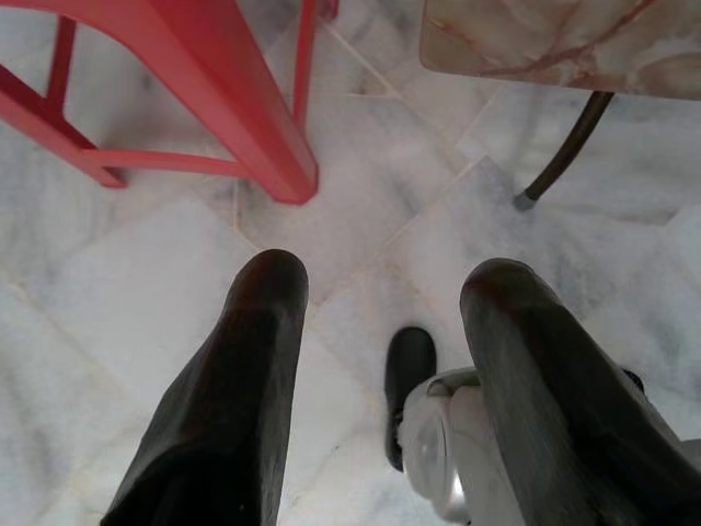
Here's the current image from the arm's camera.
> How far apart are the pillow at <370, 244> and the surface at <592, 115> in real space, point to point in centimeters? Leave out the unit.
not visible
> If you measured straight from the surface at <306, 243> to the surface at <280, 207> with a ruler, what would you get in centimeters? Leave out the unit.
6.7
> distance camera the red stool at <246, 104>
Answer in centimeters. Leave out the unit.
39.7
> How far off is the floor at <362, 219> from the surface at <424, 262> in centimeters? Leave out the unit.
11.2
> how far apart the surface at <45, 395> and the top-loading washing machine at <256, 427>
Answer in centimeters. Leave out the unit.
not in frame
